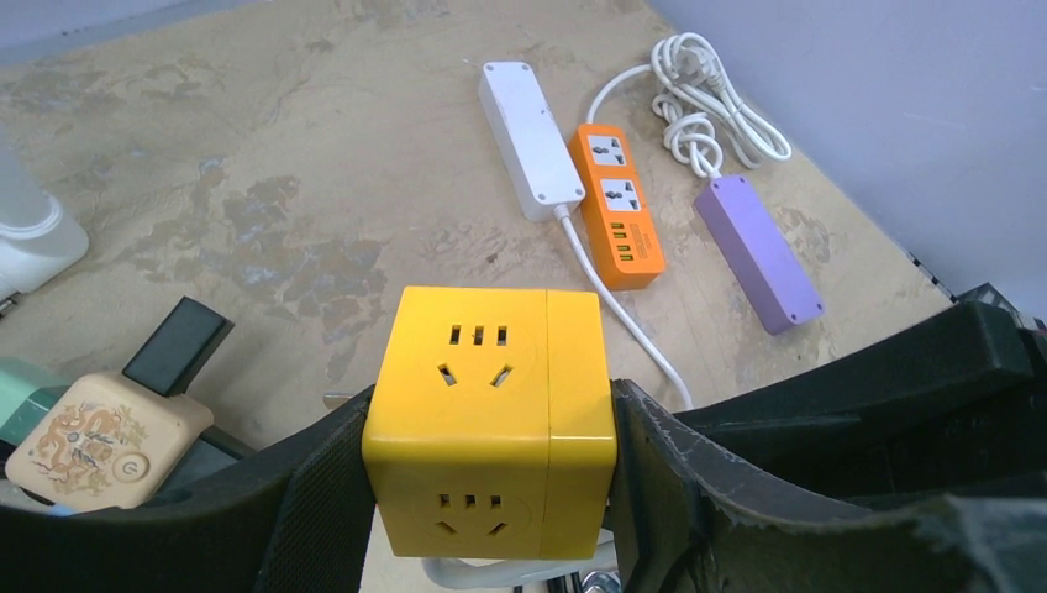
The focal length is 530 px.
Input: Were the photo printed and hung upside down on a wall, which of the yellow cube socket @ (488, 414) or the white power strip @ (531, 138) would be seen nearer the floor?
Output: the white power strip
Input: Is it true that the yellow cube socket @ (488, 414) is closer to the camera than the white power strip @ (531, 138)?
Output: yes
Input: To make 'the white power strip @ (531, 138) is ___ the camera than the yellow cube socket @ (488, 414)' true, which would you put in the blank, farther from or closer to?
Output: farther from
